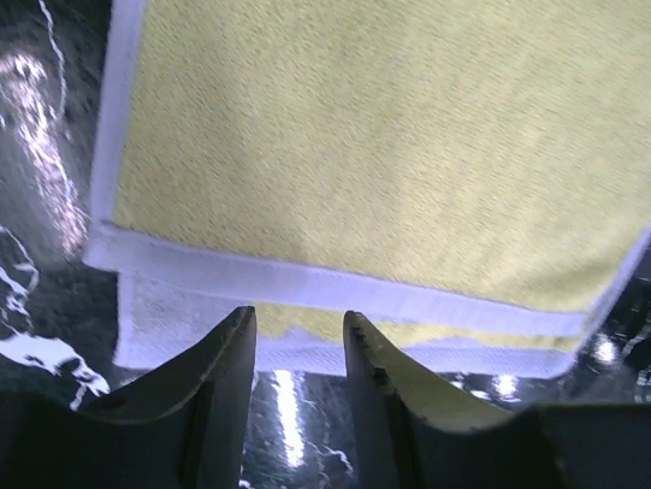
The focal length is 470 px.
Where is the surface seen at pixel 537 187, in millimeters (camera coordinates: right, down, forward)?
(90, -24, 204)

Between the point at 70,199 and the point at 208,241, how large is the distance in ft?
0.153

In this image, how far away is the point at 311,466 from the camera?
24.4 cm

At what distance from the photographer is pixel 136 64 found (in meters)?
0.134

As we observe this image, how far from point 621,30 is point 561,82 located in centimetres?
2.9

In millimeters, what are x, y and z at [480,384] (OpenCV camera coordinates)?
(86, 78, 262)

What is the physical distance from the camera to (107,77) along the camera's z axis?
13.3 centimetres

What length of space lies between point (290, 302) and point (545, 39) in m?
0.135

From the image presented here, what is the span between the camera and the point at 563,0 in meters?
0.167

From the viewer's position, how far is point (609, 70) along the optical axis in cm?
18.9

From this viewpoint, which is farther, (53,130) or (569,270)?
(569,270)

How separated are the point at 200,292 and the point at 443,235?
102 mm

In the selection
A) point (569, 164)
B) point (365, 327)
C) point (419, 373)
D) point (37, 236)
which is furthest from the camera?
point (569, 164)

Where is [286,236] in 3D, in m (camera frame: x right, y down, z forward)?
(-0.015, -0.003, 0.176)

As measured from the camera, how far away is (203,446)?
0.272 ft

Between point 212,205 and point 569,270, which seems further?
point 569,270

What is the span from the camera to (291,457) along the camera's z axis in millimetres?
236

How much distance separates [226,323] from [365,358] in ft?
0.129

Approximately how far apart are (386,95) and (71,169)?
0.105 meters

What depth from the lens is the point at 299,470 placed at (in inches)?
9.55

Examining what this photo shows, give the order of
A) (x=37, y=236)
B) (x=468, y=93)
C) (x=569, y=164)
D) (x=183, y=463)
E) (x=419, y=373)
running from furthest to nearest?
(x=569, y=164)
(x=468, y=93)
(x=37, y=236)
(x=419, y=373)
(x=183, y=463)

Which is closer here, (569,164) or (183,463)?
(183,463)

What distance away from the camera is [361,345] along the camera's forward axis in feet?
0.382
